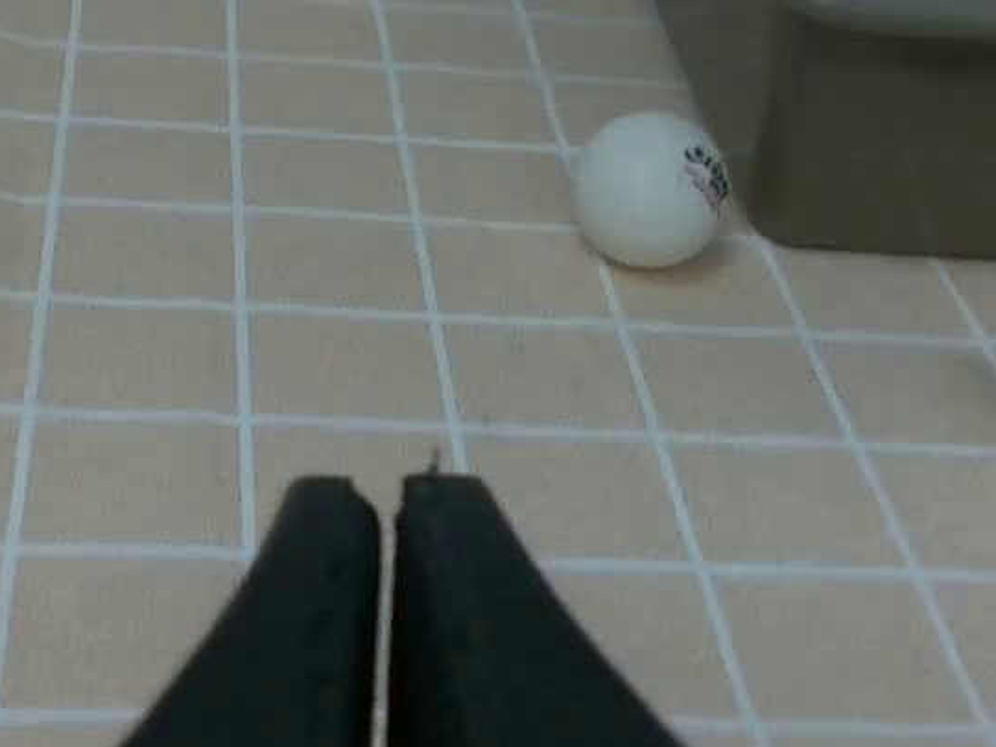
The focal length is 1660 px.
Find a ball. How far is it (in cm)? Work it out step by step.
Location: (648, 192)
Opposite edges: (574, 189), (729, 189)
Size in the image = 729 − 574 = 155 px
Actual size ≈ 3.9 cm
Distance = focal length × actual size ÷ size in the image = 1660 × 3.9 ÷ 155 = 41.8 cm
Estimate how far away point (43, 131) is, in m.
0.450
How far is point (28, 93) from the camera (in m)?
0.464
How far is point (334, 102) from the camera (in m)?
0.481
